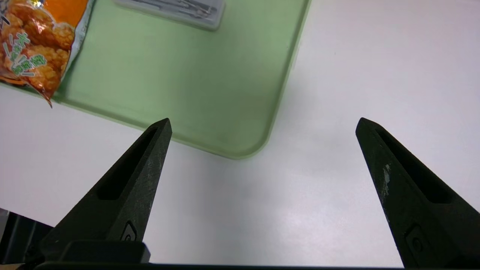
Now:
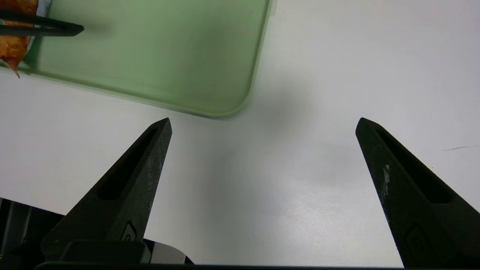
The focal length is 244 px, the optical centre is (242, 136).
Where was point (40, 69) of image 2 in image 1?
[69, 97]
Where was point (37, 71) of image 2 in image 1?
[66, 99]
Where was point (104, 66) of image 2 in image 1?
[131, 100]
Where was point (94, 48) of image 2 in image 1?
[123, 81]
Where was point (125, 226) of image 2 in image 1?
on the gripper
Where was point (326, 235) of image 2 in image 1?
out of view
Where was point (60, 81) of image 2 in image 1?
[87, 111]
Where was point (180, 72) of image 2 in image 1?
[204, 111]
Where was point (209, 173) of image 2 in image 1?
[225, 210]
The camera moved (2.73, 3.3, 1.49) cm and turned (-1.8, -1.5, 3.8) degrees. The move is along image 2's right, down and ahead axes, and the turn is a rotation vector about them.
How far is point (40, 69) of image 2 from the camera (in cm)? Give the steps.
Match in image 1: (69, 97)
Lens distortion: small
Corrected for the turn = (69, 97) rotated by (1.8, 1.5, -3.8) degrees = (75, 101)
Disparity in x = 75 − 40 = 35 px
Pixels from centre = 75 − 242 = -167 px
Depth = (focal length × move right − pixels from centre × move ahead) / disparity = (244 × 2.73 − (-167) × 1.49) / 35 = (666.12 − (-248.83)) / 35 = 914.95 / 35 = 26.1 cm
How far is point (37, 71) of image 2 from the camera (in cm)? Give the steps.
Match in image 1: (66, 99)
Lens distortion: small
Corrected for the turn = (66, 99) rotated by (1.8, 1.5, -3.8) degrees = (73, 103)
Disparity in x = 73 − 37 = 36 px
Pixels from centre = 73 − 242 = -169 px
Depth = (focal length × move right − pixels from centre × move ahead) / disparity = (244 × 2.73 − (-169) × 1.49) / 36 = (666.12 − (-251.81)) / 36 = 917.93 / 36 = 25.5 cm
